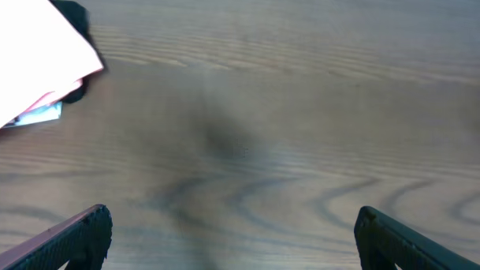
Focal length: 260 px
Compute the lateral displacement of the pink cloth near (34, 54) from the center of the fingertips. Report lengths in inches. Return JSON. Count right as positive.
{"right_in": -10.4}

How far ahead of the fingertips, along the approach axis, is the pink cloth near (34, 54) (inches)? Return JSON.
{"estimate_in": 10.9}

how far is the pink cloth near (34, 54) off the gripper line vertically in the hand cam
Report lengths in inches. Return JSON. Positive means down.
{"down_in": -0.5}

